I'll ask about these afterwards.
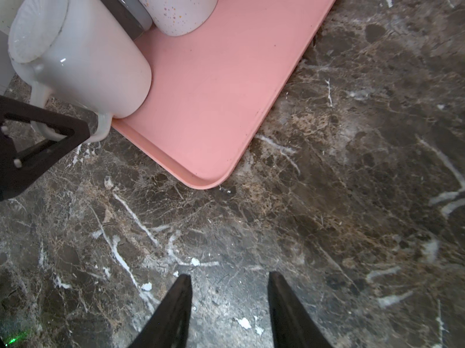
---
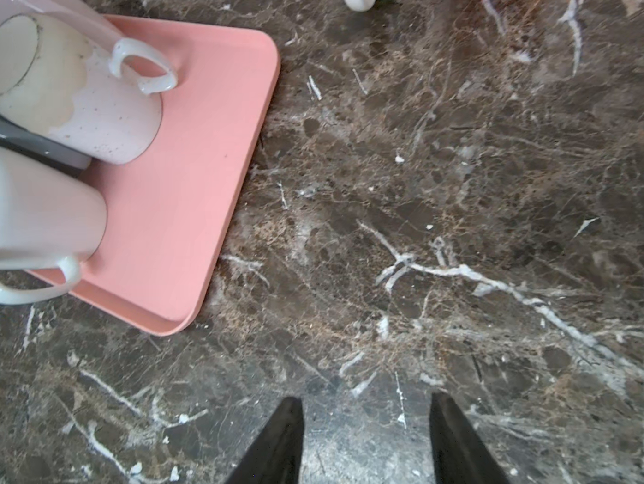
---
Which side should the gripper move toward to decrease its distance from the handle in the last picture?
left

